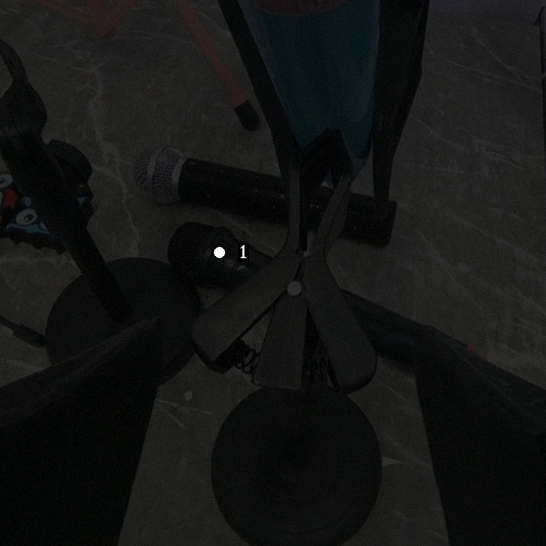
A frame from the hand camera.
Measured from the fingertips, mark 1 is 23 cm away.
